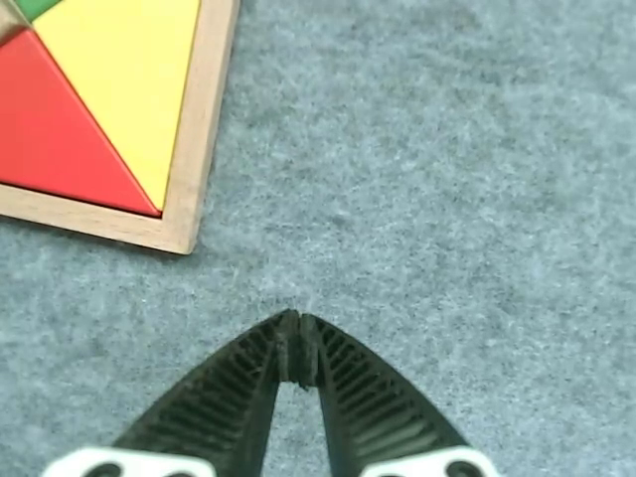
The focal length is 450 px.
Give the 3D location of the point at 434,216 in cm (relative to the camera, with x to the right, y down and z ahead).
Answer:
(3.7, -0.8, 15.9)

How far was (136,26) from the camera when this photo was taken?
14.0cm

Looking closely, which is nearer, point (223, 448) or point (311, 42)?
point (223, 448)

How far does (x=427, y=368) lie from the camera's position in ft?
0.550

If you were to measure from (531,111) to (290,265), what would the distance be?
0.324 feet

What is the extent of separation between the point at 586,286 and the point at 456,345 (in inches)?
2.00

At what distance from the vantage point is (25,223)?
15.8 centimetres

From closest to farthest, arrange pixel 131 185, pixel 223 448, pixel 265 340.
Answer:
pixel 223 448, pixel 265 340, pixel 131 185

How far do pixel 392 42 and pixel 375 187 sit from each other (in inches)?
1.90

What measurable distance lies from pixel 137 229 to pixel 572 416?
0.173 m

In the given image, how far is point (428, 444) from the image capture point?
0.081 metres

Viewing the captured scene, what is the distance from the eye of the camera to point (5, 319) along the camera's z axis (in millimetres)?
162

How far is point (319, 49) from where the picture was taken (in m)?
0.150

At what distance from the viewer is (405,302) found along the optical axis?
0.537 ft

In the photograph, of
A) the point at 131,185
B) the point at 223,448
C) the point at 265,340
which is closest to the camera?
the point at 223,448

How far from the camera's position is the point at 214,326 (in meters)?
0.163

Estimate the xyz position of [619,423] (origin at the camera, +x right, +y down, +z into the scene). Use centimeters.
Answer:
(11.1, 7.1, 17.2)

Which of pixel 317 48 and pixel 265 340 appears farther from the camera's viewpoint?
pixel 317 48

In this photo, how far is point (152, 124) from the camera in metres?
0.145

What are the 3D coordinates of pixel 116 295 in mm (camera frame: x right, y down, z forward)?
(-76, 20, 161)

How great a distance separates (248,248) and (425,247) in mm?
63

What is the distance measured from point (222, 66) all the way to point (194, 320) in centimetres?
8.8
